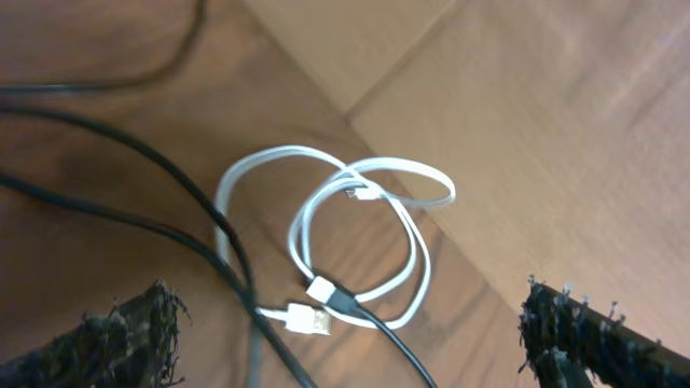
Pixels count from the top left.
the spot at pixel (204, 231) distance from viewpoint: 7.5 inches
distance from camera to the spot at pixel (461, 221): 11.2 inches
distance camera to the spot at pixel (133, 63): 8.1 inches
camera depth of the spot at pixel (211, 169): 8.1 inches
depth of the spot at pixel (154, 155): 7.5 inches
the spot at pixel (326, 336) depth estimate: 8.0 inches
